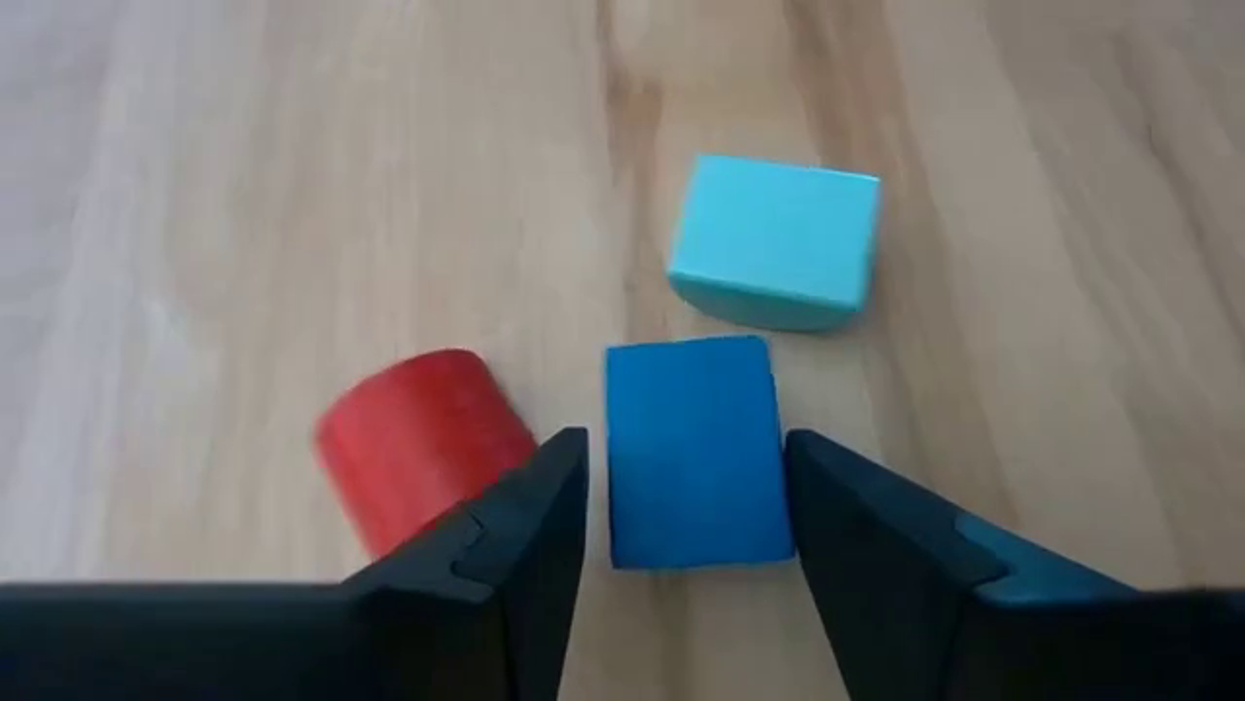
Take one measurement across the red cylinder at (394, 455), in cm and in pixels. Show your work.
Actual size ≈ 3.5 cm
Edges: (337, 494), (499, 386)
Size in pixels = sqrt((499 - 337)^2 + (494 - 386)^2) = 195 px
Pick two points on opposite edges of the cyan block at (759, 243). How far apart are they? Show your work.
Actual size ≈ 3.7 cm
Edges: (675, 232), (871, 259)
Size in pixels = sqrt((871 - 675)^2 + (259 - 232)^2) = 198 px
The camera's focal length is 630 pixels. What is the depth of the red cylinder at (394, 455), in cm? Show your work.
Depth = focal length * actual size / size in pixels = 630 * 3.5 / 195 = 11.3 cm
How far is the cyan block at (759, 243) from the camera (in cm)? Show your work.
Depth = focal length * actual size / size in pixels = 630 * 3.7 / 198 = 11.8 cm
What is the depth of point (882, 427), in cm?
12.3
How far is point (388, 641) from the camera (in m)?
0.038
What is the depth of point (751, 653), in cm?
11.3
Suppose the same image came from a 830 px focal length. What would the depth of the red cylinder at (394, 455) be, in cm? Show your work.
Depth = focal length * actual size / size in pixels = 830 * 3.5 / 195 = 14.9 cm
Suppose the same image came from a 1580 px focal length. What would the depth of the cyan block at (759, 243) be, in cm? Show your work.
Depth = focal length * actual size / size in pixels = 1580 * 3.7 / 198 = 29.5 cm
